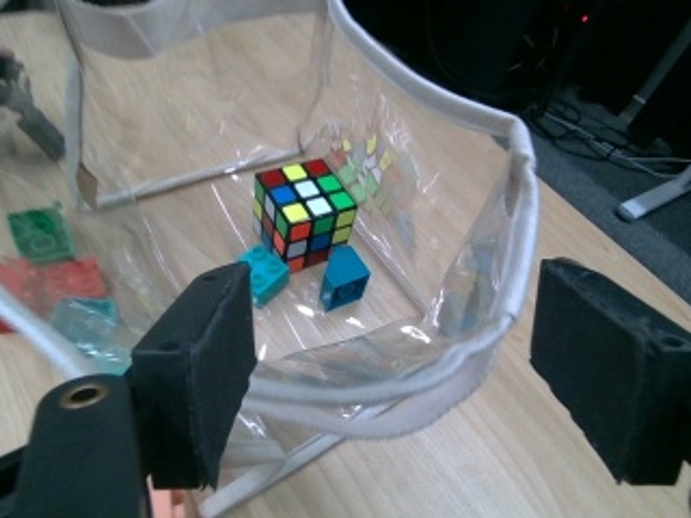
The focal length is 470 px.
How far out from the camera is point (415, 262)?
1.275 ft

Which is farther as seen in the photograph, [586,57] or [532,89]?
[586,57]

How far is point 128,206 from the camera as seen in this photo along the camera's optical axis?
368 mm

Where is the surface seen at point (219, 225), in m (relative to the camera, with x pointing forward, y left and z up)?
(0.374, 0.100, 0.027)

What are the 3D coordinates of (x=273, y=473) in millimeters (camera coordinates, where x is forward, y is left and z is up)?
(247, 38, -113)

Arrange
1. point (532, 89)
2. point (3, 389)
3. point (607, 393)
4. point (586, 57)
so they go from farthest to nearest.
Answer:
point (586, 57)
point (532, 89)
point (3, 389)
point (607, 393)

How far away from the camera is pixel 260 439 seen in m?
0.279

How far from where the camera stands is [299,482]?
0.880ft

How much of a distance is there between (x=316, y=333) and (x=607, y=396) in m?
0.265

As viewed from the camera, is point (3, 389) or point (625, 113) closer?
point (3, 389)

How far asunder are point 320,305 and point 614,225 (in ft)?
5.132

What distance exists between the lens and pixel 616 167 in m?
1.825

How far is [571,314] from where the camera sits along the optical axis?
84 millimetres

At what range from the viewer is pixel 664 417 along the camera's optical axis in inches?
2.67

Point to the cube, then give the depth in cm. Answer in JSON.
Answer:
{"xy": [303, 214], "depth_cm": 32.0}

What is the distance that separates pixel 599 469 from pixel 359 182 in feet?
0.837

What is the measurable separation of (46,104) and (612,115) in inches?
90.39

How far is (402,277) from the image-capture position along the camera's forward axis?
1.240 feet
